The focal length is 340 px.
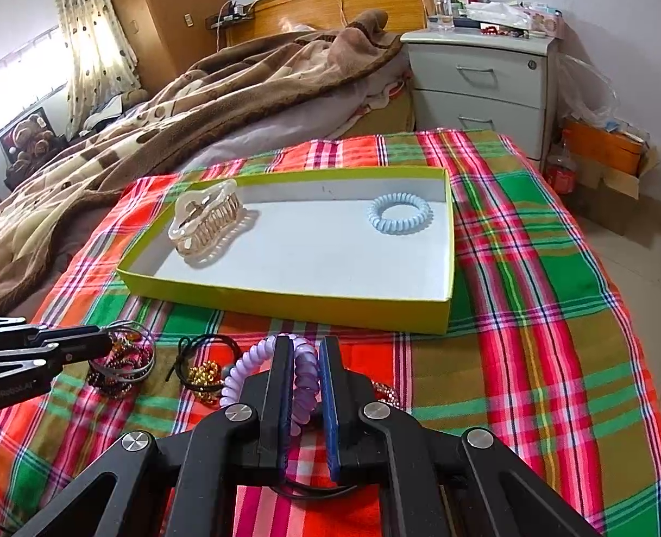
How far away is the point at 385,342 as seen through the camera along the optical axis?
0.201 m

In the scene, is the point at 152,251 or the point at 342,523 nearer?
the point at 342,523

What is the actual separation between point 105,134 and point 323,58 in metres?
0.989

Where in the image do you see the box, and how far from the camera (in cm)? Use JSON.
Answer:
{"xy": [305, 300], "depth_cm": 20.2}

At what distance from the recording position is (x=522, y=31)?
60.6cm

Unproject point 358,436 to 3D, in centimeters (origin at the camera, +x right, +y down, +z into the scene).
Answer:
(0.7, 3.9, 7.1)

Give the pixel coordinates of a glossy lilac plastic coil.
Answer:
[250, 365]

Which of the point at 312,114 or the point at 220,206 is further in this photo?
the point at 312,114

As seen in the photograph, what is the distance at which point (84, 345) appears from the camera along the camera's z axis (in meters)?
0.175

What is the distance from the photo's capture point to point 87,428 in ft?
0.593

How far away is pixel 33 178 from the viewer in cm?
109.2

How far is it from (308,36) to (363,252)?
1.168m

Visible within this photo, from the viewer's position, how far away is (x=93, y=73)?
67.28 inches

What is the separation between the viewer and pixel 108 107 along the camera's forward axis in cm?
183.1

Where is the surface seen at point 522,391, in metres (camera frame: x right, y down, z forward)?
(0.110, 0.070, 0.159)

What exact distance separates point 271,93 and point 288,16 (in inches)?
44.17

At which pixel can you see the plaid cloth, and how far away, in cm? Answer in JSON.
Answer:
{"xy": [549, 333], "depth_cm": 17.9}

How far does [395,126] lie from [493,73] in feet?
1.086

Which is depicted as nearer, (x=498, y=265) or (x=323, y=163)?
(x=498, y=265)

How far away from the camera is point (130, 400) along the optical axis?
0.198 m
